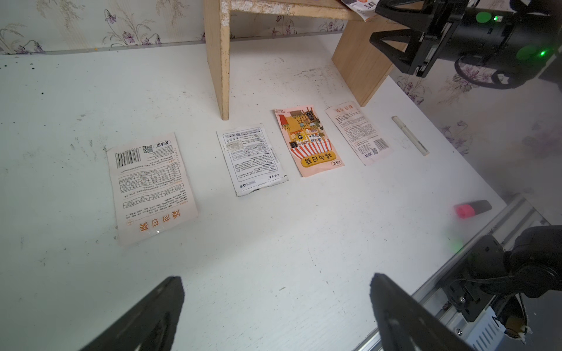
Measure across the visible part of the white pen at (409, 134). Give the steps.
True size ≈ 13.0 cm
Endpoints: (394, 116), (427, 154)
Size in the image = √((427 − 394)² + (154 − 116)²) = 50 px
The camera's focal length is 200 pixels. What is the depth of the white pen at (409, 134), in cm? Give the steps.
Depth = focal length × true size / size in the image = 200 × 13.0 / 50 = 52.0 cm
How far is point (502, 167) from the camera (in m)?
0.562
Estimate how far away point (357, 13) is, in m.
0.310
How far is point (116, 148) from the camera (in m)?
0.352
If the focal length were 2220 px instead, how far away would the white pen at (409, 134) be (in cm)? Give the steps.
Depth = focal length × true size / size in the image = 2220 × 13.0 / 50 = 577.2 cm
